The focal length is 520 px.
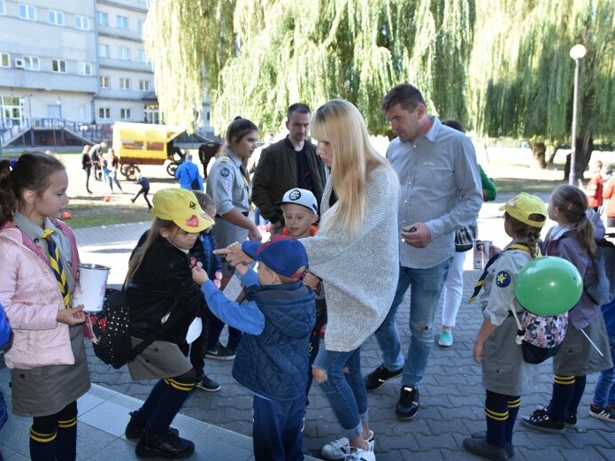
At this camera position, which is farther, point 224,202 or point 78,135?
point 78,135

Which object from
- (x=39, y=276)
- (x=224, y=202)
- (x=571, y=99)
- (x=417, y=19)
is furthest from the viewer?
(x=571, y=99)

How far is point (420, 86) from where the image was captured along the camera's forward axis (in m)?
14.0

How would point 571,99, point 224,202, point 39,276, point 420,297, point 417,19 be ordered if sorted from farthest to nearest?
point 571,99
point 417,19
point 224,202
point 420,297
point 39,276

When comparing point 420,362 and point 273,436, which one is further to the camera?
point 420,362

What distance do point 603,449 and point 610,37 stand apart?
18835mm

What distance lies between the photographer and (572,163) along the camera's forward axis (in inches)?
614

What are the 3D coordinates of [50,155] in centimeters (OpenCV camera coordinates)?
(-132, -39, 263)

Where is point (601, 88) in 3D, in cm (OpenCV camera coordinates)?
(1064, -516, 1893)

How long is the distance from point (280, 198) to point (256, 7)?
12873 mm

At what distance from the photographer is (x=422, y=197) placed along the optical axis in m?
3.65

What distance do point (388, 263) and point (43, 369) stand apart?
1793mm

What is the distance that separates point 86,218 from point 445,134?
12.0 metres

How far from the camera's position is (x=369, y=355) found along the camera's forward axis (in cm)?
482

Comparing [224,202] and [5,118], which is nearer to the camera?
[224,202]

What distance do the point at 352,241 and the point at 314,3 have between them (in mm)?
12719

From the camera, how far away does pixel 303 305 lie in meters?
2.44

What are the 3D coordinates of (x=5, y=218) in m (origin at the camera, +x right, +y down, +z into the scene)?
(-1.43, -0.06, 2.43)

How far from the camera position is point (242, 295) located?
2.75 meters

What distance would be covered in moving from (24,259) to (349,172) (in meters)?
1.65

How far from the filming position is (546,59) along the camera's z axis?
1909cm

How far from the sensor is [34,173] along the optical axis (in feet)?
8.16

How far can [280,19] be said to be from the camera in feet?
47.2
